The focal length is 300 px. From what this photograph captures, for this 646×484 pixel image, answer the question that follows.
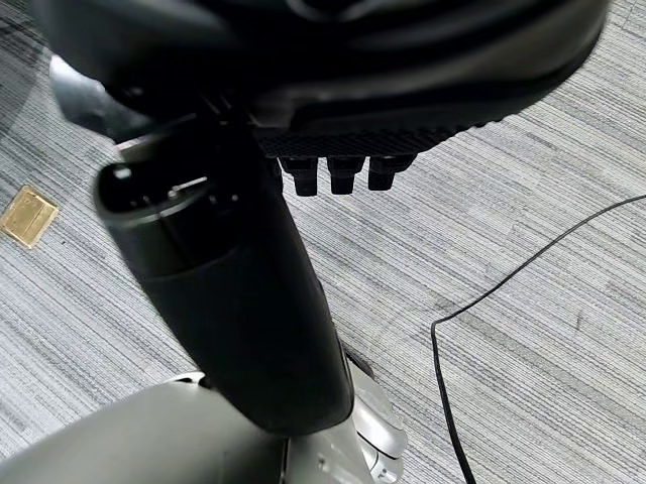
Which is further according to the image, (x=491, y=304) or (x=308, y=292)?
(x=491, y=304)

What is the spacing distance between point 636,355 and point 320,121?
31.58 inches

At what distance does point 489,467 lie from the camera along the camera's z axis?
55.6 cm

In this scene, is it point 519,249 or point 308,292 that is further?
point 519,249

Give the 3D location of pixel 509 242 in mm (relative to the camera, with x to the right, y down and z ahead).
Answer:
(375, -16, 612)

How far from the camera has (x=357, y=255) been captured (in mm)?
628

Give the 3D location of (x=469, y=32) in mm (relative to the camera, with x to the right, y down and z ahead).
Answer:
(19, -28, 39)

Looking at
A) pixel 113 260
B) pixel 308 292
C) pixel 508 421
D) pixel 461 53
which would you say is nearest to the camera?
pixel 461 53

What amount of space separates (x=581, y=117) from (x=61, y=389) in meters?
1.234

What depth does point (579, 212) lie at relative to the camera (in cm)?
60.7

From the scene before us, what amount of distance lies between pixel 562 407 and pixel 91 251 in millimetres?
1008

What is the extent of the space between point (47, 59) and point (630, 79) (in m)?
1.387

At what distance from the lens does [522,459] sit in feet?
1.816

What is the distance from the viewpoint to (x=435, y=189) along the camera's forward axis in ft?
2.105

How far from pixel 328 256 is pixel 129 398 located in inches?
21.39

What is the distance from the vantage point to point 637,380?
21.58 inches

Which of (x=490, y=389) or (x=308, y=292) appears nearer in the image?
(x=308, y=292)

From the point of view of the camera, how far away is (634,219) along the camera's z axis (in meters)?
0.597

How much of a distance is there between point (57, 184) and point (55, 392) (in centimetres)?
46.5

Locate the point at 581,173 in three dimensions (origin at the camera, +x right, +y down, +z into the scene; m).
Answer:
(0.528, -0.156, 0.619)

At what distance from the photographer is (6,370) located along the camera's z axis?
0.644 metres

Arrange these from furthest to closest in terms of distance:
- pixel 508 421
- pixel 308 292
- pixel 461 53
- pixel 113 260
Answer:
pixel 113 260, pixel 508 421, pixel 308 292, pixel 461 53

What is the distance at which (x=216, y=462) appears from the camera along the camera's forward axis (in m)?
0.081
